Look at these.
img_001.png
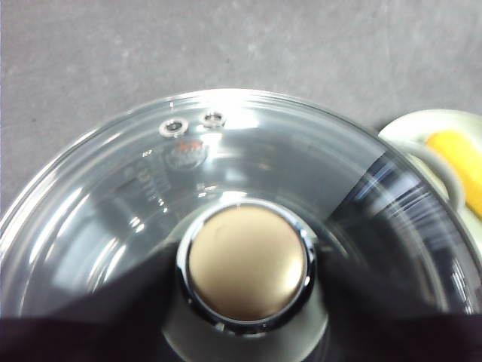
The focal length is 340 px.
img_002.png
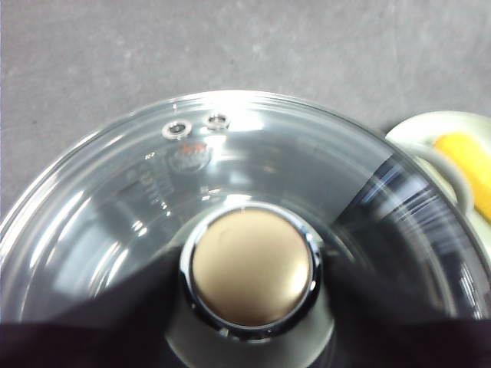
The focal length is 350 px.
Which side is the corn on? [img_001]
Right
